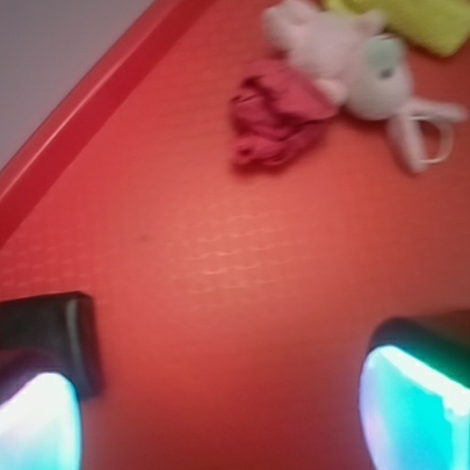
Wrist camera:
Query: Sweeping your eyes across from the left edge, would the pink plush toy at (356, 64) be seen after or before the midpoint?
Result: after
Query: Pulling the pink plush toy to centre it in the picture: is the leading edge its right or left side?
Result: left
